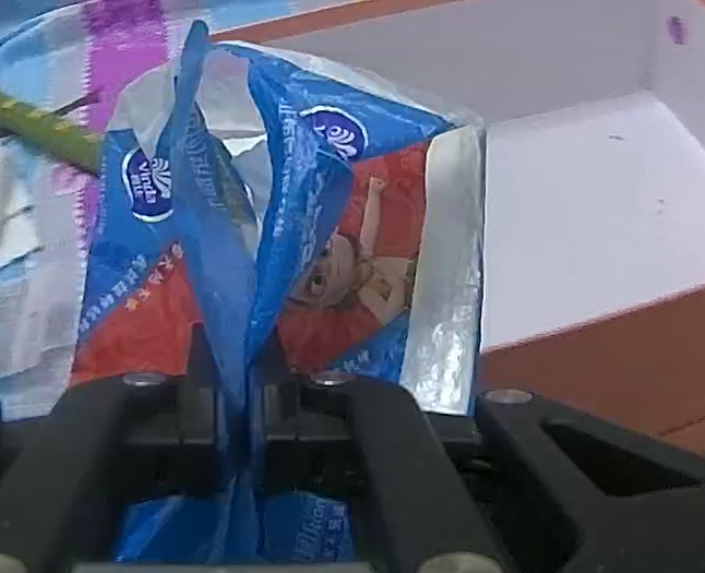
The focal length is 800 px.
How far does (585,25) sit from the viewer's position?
0.552 metres

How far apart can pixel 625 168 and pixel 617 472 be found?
0.495 m

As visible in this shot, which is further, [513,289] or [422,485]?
[513,289]

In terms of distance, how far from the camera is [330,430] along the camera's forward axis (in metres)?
0.098

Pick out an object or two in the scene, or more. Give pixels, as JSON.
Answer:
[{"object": "blue plastic tissue pack", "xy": [278, 227]}]

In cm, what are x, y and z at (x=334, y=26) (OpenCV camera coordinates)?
(-1.0, -17.1, 51.9)

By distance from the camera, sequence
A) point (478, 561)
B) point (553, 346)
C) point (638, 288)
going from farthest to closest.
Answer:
point (638, 288), point (553, 346), point (478, 561)

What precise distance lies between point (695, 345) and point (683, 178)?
0.245 meters

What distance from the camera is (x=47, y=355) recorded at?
465 mm

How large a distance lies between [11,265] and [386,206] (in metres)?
0.467

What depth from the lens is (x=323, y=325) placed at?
0.449ft

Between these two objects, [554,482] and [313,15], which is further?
[313,15]

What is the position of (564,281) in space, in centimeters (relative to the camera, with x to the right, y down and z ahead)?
(12.8, 0.0, 47.8)

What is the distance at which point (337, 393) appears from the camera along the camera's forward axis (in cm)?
10.1

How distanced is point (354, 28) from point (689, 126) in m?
0.257

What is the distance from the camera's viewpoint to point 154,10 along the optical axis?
0.746 meters

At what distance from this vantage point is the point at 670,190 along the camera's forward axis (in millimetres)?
516

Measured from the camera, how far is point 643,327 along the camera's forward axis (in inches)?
11.75
